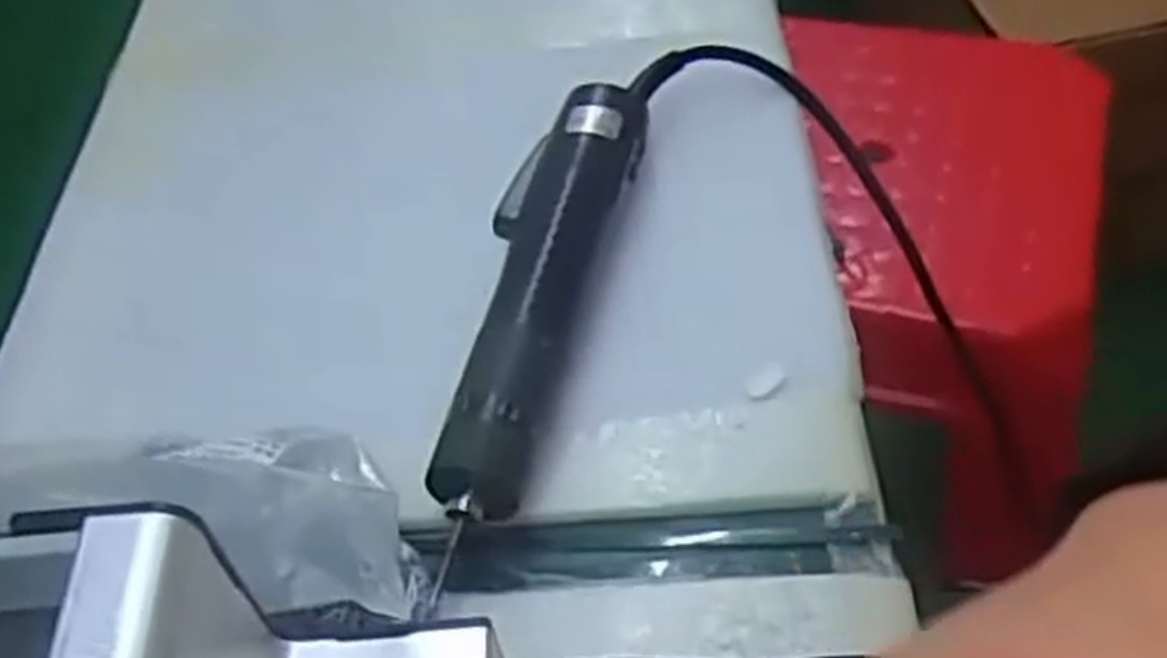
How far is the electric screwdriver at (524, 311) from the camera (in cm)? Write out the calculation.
Edge pixels: (615, 84), (433, 602)
Physical span parallel to the image plane ≈ 20.9 cm
Span in pixels = sqrt((615 - 433)^2 + (602 - 84)^2) = 549 px
Focal length ≈ 1210 px
Depth = focal length * physical span / span in pixels = 1210 * 20.9 / 549 = 46.1 cm
